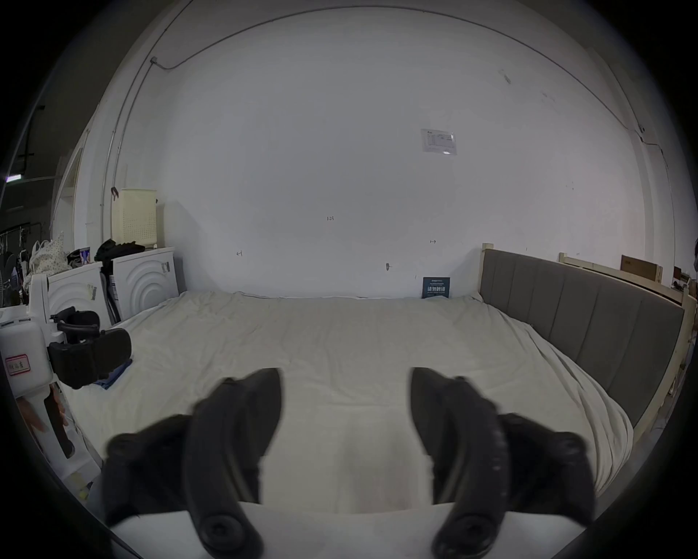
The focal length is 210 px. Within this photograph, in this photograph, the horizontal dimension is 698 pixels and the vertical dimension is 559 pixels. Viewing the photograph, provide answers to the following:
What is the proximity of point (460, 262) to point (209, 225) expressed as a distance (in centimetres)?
173.0

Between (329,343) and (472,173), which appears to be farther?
(472,173)

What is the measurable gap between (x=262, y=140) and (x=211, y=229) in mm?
720

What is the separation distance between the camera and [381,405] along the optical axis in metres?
0.400

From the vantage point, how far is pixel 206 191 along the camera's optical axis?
46.99 inches

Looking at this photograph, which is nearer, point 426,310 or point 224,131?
point 426,310

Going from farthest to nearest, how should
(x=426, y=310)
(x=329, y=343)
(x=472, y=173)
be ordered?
(x=472, y=173)
(x=426, y=310)
(x=329, y=343)

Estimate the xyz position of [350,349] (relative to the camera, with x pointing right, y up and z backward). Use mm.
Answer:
(4, -220, -628)

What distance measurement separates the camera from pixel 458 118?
37.07 inches

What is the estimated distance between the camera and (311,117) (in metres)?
1.031

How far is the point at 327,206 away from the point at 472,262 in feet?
3.151

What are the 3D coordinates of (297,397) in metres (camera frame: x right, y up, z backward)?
(-0.120, -0.273, -0.421)

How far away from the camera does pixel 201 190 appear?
1196 mm

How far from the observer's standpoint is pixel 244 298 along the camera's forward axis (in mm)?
1126

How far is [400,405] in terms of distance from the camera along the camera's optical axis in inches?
15.57

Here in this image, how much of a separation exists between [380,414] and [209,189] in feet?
5.433

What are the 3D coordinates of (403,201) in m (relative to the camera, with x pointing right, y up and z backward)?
(0.313, 0.455, -1.118)

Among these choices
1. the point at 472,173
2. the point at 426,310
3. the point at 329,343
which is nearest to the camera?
the point at 329,343

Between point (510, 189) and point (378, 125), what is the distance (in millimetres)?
954

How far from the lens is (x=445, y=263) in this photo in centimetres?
116.8

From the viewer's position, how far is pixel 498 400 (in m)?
0.349

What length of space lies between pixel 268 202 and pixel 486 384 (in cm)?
138.6

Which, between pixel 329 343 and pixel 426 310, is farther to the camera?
pixel 426 310
